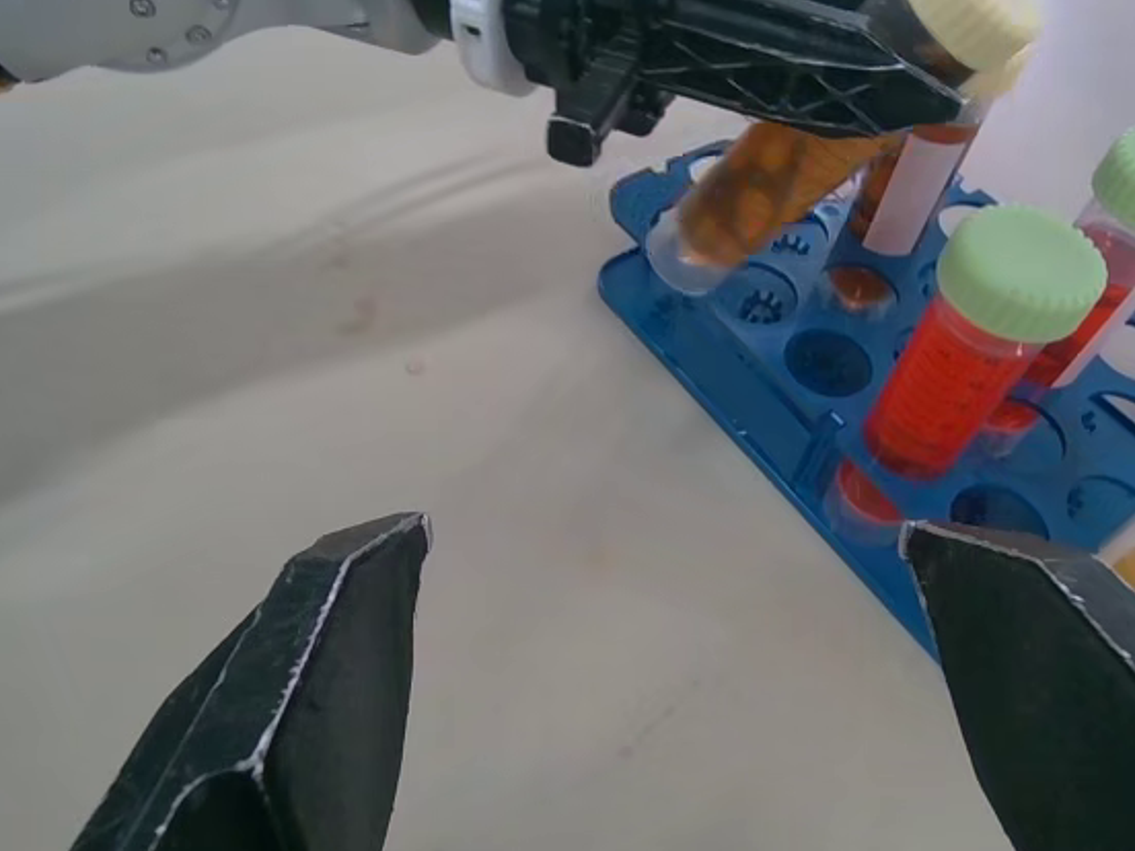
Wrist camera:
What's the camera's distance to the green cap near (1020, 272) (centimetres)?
17.7 centimetres
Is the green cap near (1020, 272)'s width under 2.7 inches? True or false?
true
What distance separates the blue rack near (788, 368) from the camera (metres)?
0.258 metres
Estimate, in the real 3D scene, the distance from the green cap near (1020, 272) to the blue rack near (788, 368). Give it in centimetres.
8.8 centimetres
